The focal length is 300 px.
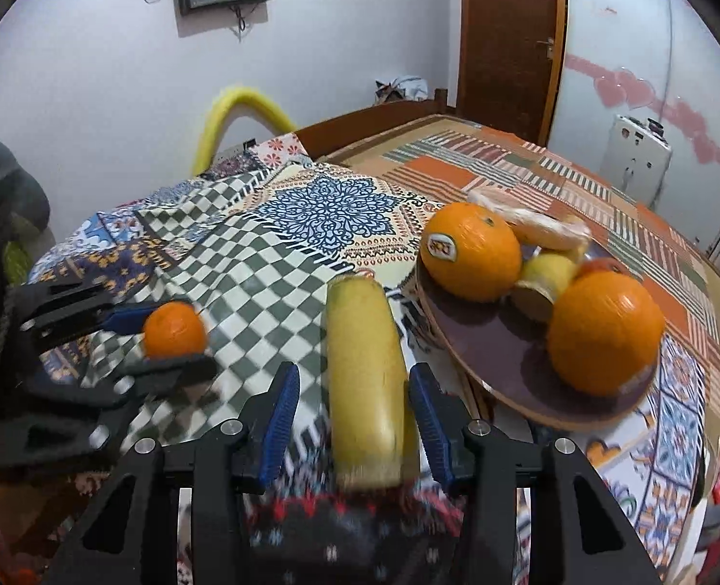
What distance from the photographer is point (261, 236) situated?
0.748ft

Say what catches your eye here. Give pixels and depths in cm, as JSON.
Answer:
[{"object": "long yellow-green fruit", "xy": [366, 375], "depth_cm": 11.7}, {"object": "brown plate", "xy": [499, 360], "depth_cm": 14.8}]

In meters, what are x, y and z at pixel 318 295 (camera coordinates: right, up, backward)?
(-0.027, -0.002, -0.197)

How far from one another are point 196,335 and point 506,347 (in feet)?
0.54

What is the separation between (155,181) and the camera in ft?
2.99

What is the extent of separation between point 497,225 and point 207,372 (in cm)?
16.9

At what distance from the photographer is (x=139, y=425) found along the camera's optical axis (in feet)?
0.42

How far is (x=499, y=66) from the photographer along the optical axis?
1.74m

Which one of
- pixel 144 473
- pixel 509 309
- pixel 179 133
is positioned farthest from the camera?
pixel 179 133

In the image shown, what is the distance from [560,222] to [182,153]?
4.114 feet

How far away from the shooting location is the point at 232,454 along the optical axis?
0.214 feet

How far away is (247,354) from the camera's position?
16.4cm

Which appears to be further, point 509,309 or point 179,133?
point 179,133

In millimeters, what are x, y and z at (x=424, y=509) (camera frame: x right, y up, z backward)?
(30, -97, -106)

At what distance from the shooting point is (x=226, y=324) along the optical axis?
0.18 meters

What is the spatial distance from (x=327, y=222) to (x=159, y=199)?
0.39 metres

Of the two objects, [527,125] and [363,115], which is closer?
[363,115]

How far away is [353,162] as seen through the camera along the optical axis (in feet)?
2.51
